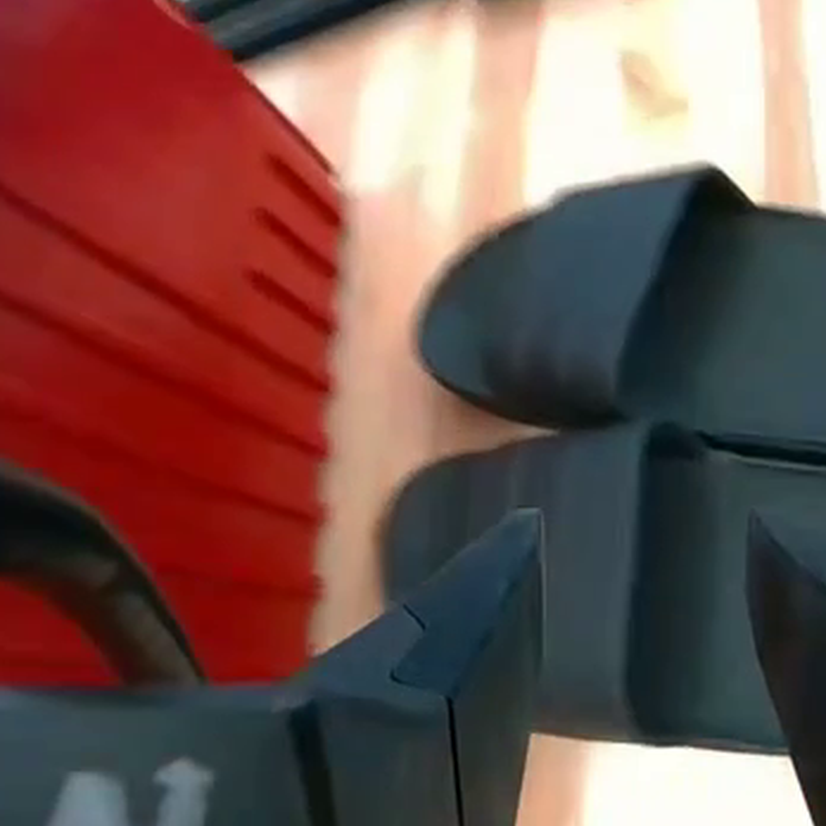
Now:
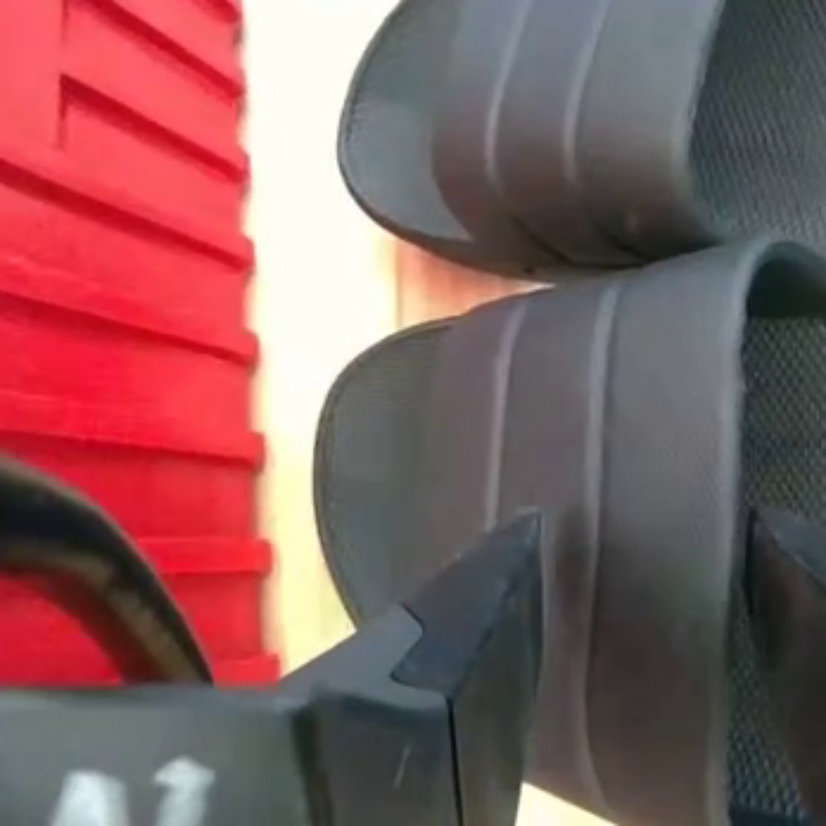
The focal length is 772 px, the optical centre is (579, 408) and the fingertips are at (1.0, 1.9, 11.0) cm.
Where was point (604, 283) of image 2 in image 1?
[568, 435]
